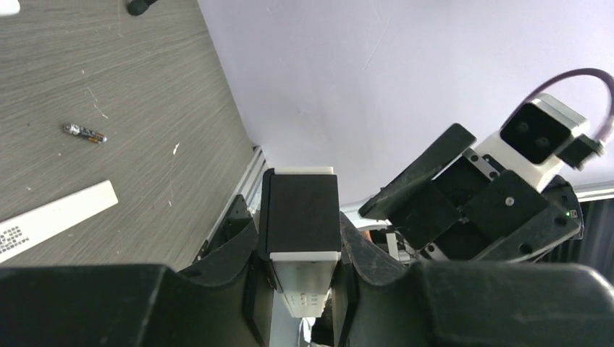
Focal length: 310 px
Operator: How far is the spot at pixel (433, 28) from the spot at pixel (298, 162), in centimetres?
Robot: 44.1
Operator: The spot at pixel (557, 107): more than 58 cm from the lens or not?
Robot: no
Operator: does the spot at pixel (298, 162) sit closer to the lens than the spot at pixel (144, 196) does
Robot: no
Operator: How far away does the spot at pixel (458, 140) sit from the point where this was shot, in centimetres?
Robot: 25.4
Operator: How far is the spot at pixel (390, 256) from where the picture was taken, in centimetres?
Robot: 8.5
